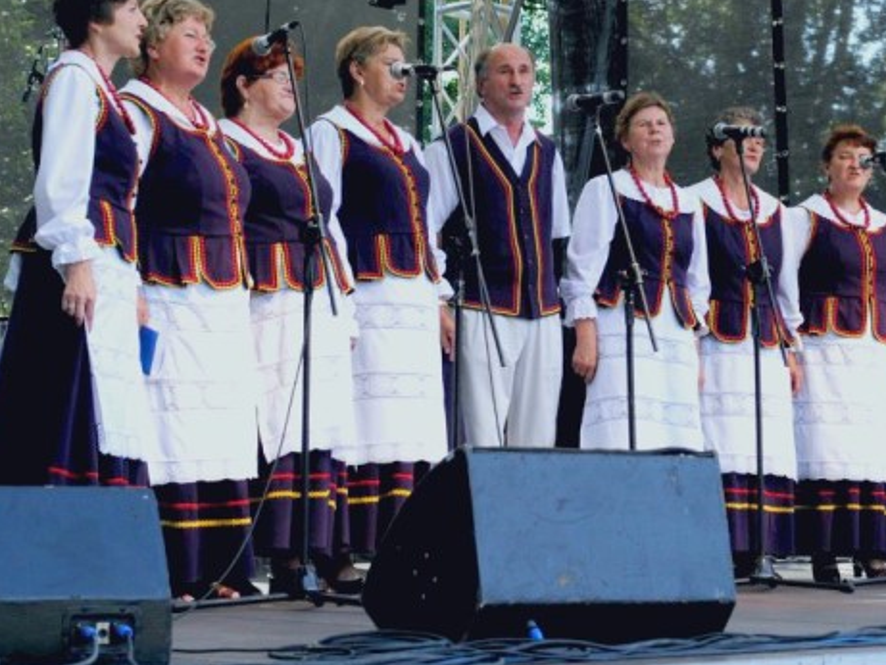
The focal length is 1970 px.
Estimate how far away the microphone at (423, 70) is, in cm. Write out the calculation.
Edge pixels: (390, 67), (456, 72)
Real size across the view: about 17.6 cm
Size in pixels = sqrt((456 - 390)^2 + (72 - 67)^2) = 66 px
Distance from the camera = focal length * real size / size in pixels = 1970 * 17.6 / 66 = 525.3 cm
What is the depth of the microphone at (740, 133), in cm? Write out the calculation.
Edge pixels: (710, 131), (765, 136)
Real size across the view: about 18.2 cm
Size in pixels = sqrt((765 - 710)^2 + (136 - 131)^2) = 55 px
Distance from the camera = focal length * real size / size in pixels = 1970 * 18.2 / 55 = 651.9 cm
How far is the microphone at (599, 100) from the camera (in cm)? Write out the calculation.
Edge pixels: (566, 104), (625, 98)
Real size across the view: about 17.2 cm
Size in pixels = sqrt((625 - 566)^2 + (104 - 98)^2) = 59 px
Distance from the camera = focal length * real size / size in pixels = 1970 * 17.2 / 59 = 574.3 cm
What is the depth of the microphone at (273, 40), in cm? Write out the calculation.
Edge pixels: (252, 48), (299, 26)
Real size across the view: about 13.4 cm
Size in pixels = sqrt((299 - 252)^2 + (48 - 26)^2) = 52 px
Distance from the camera = focal length * real size / size in pixels = 1970 * 13.4 / 52 = 507.7 cm
